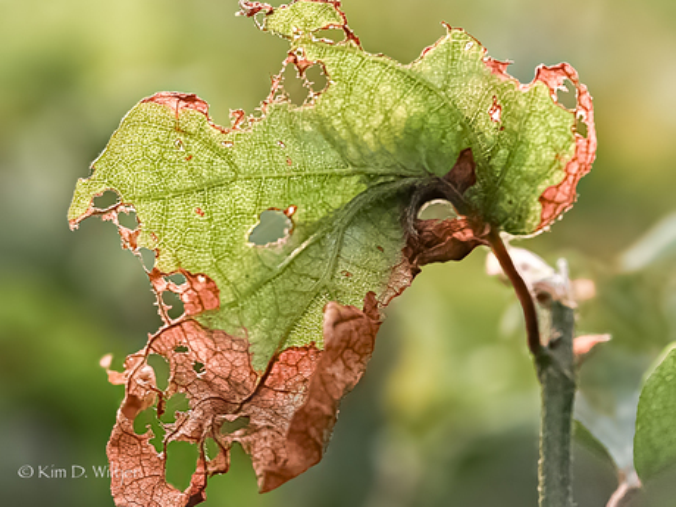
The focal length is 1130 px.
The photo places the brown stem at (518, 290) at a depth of 0.106 metres.
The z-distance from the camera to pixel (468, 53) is 0.101 metres.
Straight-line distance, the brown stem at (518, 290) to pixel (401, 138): 0.018 metres.
